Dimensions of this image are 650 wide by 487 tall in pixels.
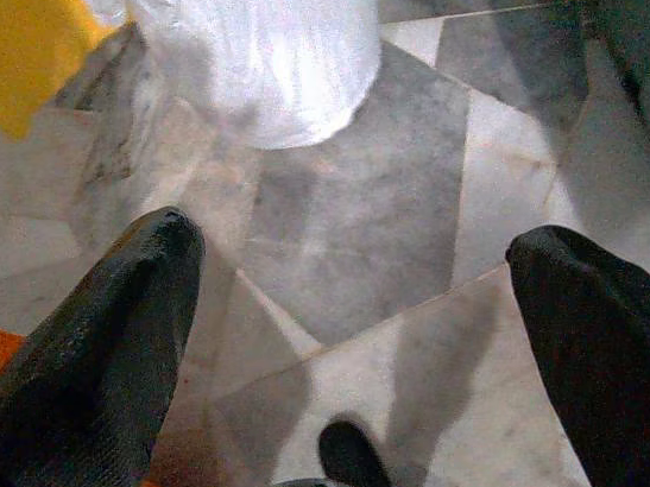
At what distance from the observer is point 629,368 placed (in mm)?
65

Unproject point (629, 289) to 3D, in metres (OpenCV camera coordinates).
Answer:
(0.045, 0.007, 0.072)

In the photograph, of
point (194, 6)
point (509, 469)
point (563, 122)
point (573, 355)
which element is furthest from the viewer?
point (563, 122)

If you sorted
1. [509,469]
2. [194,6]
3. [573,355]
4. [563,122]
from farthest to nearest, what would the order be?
[563,122], [509,469], [194,6], [573,355]

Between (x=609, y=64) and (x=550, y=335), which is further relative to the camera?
(x=609, y=64)

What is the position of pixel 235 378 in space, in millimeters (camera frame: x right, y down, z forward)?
(-119, 181, 649)

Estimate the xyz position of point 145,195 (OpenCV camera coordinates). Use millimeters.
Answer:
(-282, -76, 754)

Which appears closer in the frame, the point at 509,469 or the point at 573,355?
the point at 573,355

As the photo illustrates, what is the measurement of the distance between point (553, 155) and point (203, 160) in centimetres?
52.3

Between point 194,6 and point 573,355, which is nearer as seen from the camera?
point 573,355

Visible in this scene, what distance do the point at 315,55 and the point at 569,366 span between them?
571 millimetres

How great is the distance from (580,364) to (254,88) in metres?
0.55

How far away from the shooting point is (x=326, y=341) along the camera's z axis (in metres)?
0.65

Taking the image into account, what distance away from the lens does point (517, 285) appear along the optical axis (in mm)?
101

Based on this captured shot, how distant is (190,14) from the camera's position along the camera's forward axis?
17.18 inches

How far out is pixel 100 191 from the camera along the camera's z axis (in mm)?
772

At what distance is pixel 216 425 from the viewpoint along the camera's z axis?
0.64 m

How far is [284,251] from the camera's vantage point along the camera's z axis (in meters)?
0.69

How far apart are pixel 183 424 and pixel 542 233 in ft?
2.09

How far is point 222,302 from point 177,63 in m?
0.33

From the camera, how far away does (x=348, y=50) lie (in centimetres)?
63.3

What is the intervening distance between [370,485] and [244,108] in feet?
1.57

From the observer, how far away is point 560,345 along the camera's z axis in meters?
0.08
